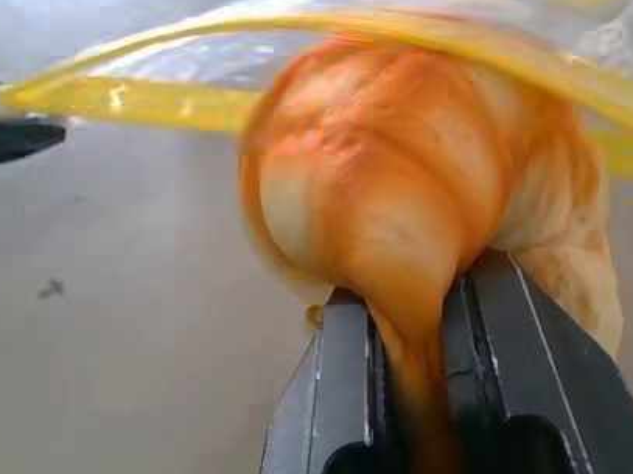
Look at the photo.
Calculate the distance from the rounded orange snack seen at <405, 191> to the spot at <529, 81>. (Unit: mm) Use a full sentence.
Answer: The distance from the rounded orange snack seen at <405, 191> to the spot at <529, 81> is 30 mm.
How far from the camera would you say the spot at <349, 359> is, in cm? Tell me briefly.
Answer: The spot at <349, 359> sits 6.9 cm from the camera.
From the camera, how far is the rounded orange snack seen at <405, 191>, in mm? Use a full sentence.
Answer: Looking through the camera, the rounded orange snack seen at <405, 191> is about 71 mm away.
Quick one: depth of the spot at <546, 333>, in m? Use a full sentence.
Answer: The distance from the camera to the spot at <546, 333> is 0.066 m.
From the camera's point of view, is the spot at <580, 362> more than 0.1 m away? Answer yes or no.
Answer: no
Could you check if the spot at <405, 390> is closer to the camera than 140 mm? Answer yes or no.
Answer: yes
